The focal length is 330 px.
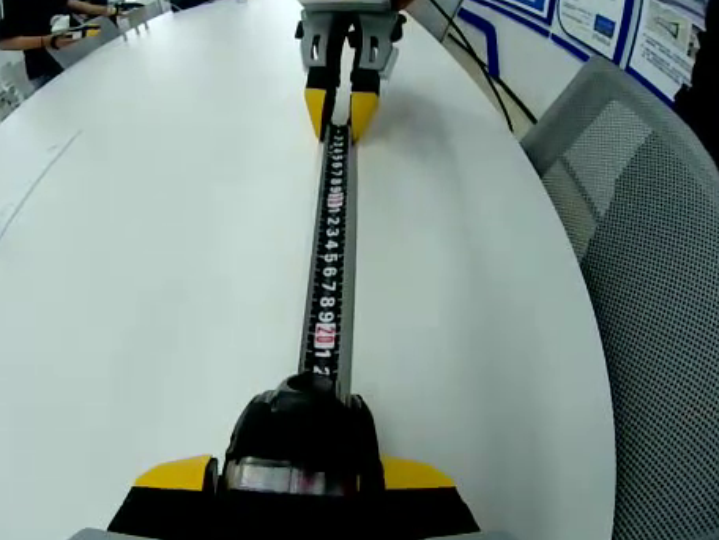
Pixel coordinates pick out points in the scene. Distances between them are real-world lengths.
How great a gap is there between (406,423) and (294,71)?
45.8 cm

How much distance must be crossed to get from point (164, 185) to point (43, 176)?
24.1 cm

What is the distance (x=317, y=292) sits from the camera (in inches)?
7.56

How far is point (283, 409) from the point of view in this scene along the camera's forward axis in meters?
0.086

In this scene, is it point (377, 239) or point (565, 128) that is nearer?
point (377, 239)

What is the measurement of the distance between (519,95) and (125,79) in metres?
2.764

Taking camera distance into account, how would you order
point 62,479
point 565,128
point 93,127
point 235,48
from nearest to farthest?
point 62,479, point 565,128, point 93,127, point 235,48

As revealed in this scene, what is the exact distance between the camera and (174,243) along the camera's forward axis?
0.213 m

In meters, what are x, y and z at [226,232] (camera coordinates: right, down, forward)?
(-0.093, -0.028, 0.221)

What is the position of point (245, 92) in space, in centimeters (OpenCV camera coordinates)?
(-13.5, -23.2, 36.7)

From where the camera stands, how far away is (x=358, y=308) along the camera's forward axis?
0.639ft

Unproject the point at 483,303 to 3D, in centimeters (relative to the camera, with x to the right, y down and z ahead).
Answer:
(8.1, 2.0, 20.6)

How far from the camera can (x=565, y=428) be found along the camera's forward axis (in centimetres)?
16.1

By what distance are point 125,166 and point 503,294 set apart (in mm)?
363

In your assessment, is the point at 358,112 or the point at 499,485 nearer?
the point at 499,485

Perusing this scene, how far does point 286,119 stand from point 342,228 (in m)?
0.175

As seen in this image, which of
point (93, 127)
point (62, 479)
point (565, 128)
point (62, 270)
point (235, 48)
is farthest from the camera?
point (235, 48)

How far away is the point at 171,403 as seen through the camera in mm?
148

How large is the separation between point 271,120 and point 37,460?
1.191ft

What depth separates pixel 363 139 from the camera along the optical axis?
0.301m

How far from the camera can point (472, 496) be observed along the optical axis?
5.47 inches

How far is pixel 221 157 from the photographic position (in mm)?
276

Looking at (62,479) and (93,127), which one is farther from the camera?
(93,127)
